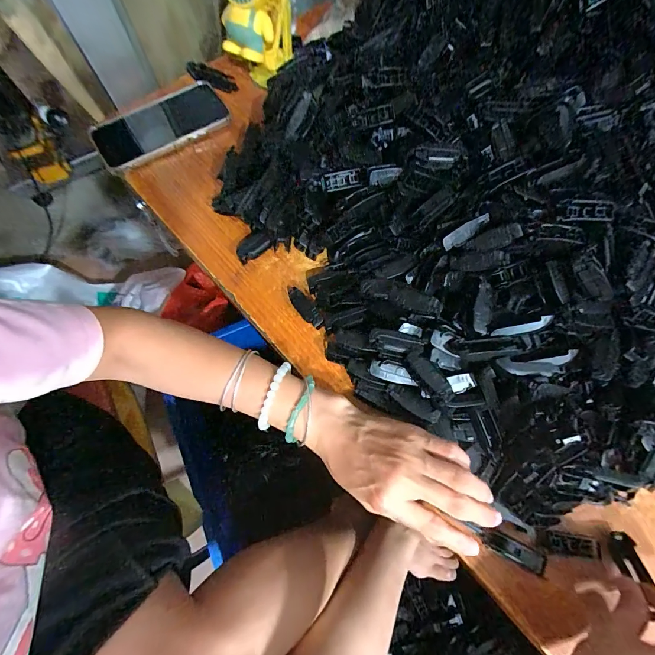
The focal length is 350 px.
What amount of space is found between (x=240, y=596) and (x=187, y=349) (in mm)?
213

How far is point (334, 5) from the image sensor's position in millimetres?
518

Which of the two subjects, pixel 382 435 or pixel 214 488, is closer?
pixel 382 435

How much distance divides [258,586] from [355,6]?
2.328ft

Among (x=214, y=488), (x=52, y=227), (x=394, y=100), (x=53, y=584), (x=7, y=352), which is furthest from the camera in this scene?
(x=52, y=227)

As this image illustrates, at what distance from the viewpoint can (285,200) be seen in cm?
36.0

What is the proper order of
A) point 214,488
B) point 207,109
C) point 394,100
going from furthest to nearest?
point 214,488, point 207,109, point 394,100

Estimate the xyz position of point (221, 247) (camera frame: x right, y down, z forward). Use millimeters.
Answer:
(-120, -90, 389)

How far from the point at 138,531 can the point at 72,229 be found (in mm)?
1155

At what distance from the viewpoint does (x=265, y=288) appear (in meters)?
0.371

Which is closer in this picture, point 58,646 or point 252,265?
point 58,646

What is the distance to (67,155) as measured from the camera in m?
1.054

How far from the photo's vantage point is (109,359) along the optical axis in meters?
0.281

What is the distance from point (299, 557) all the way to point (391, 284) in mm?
295

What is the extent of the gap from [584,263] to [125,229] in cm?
114.0

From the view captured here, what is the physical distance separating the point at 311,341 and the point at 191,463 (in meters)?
0.492

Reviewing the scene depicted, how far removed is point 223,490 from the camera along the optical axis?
2.227 ft

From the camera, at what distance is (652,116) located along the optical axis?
0.330 meters

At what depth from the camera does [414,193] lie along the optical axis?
32.4 centimetres

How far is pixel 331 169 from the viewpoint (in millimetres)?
340

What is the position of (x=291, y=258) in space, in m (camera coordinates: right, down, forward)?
(-0.040, -0.077, 0.385)

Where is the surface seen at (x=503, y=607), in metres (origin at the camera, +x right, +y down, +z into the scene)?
(0.141, 0.223, 0.275)

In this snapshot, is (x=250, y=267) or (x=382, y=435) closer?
(x=382, y=435)
